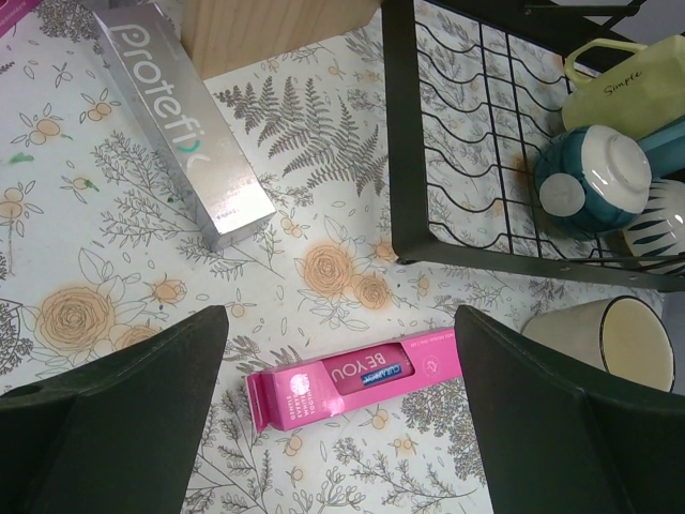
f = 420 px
Does point (311, 343) or point (471, 401) sit farther from the camera? point (311, 343)
Tell me how far it is between point (311, 343) and point (389, 21). A rough figure will do. 29 cm
I'd like the distance from the camera to point (534, 493). A rough figure will do. 9 cm
